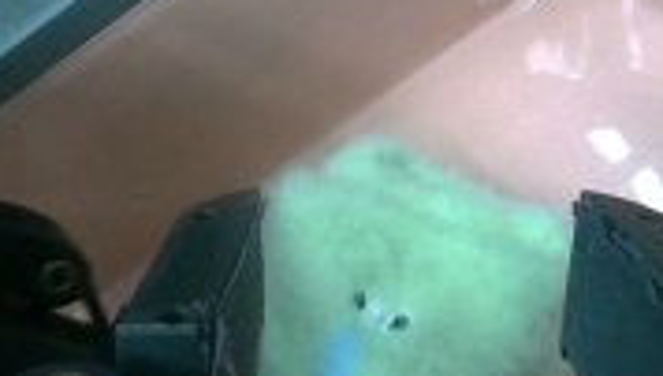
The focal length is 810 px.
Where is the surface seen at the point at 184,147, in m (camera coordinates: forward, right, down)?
(0.227, -0.041, -0.011)

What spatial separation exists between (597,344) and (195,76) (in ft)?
0.473

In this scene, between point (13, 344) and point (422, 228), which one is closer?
point (13, 344)

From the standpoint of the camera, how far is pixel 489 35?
0.244 metres

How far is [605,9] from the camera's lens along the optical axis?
23.4cm

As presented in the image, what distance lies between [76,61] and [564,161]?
12.8 cm

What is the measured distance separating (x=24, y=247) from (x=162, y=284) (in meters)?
0.047

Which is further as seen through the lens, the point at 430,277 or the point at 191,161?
the point at 191,161

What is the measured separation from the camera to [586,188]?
0.212m

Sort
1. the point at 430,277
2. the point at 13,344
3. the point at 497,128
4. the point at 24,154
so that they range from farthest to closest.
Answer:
the point at 497,128 > the point at 24,154 > the point at 430,277 > the point at 13,344

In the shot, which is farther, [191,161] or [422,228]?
[191,161]

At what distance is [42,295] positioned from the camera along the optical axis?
0.359ft

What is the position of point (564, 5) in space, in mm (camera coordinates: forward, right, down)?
(239, 68, -53)

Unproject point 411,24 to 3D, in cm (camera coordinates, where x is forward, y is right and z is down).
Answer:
(23.3, 2.3, -4.7)

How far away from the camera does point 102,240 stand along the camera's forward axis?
0.779ft

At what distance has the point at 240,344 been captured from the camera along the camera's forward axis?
83 millimetres

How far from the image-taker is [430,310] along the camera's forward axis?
0.520 ft

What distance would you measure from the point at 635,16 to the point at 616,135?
0.125ft

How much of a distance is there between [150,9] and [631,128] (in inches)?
5.00

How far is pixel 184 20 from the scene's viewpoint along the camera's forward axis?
0.199m

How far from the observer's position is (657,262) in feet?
0.265

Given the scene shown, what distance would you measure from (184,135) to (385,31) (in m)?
0.063

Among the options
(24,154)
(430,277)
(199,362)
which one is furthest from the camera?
(24,154)
